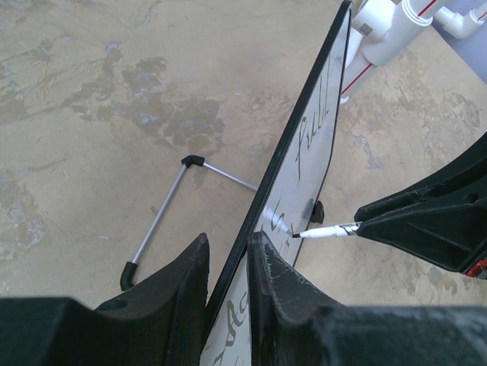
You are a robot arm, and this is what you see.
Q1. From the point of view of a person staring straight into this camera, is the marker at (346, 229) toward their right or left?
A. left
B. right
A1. A

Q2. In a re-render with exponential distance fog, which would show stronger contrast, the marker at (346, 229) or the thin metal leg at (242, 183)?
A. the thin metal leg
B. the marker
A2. B

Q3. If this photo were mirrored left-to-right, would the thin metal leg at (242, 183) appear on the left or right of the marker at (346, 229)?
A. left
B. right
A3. B

